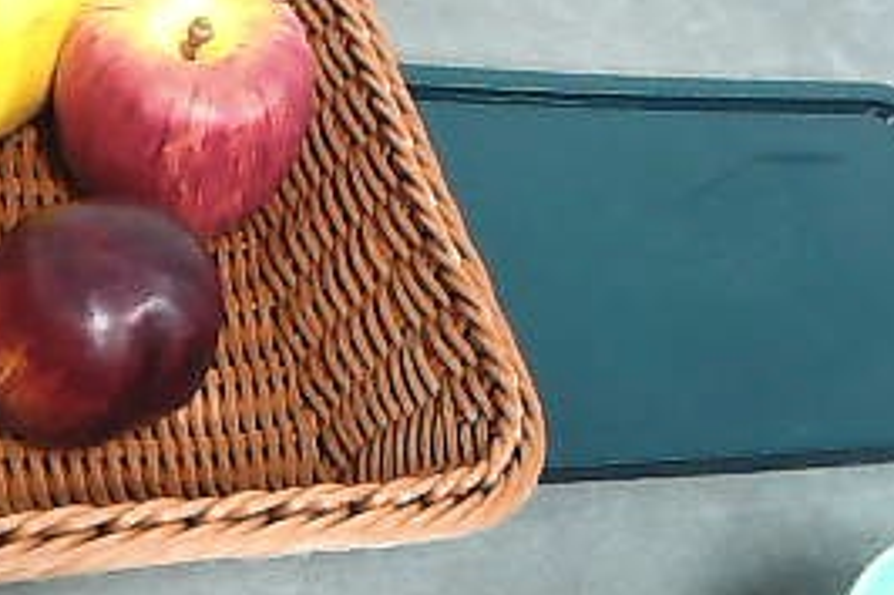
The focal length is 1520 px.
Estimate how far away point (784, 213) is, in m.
0.55
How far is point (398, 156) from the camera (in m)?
0.41
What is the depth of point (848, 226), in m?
0.55
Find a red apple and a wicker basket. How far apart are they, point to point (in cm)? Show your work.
Red apple: at (183, 95), depth ≈ 38.7 cm
Wicker basket: at (361, 415), depth ≈ 41.1 cm
Offset in the image plane ≈ 9.3 cm
Depth offset = 41.1 - 38.7 = 2.4 cm
Total distance = √(offset in the image plane² + depth offset²) = √(9.3² + 2.4²) = 9.6 cm
